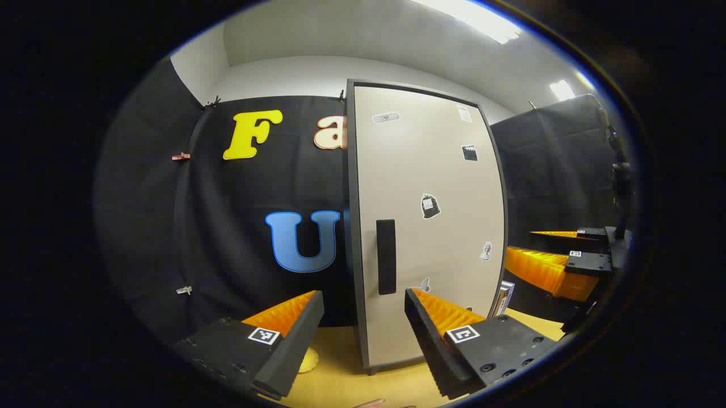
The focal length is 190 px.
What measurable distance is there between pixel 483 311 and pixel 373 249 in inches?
15.55

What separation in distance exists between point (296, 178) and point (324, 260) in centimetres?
41.4

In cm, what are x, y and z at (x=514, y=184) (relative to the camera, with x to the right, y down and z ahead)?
(107.1, -17.8, 93.2)

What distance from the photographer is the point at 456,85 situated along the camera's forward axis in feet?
4.242

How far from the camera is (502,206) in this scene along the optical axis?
0.348 m

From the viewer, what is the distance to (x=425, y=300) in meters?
0.118

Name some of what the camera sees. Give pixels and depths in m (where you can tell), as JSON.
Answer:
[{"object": "black vertical handle", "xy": [387, 256], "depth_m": 0.286}, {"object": "dark stand", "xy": [621, 187]}, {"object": "cabinet", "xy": [431, 226], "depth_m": 0.324}, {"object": "pale yellow coaster", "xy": [309, 360]}, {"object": "wooden table", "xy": [340, 385]}]

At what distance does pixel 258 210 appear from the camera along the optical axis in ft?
2.212

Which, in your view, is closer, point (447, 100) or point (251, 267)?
point (447, 100)

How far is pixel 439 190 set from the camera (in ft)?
1.082

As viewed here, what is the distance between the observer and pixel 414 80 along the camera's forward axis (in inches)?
44.87

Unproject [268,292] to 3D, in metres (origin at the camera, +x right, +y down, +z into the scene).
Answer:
(-0.416, 0.432, 0.649)

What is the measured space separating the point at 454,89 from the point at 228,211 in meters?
2.121

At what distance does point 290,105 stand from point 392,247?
94.4 cm

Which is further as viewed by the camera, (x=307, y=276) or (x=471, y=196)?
(x=307, y=276)

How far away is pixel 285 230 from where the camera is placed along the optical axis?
69.4 cm

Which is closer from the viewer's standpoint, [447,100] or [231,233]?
[447,100]

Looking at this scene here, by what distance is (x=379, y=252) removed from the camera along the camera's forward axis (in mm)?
283
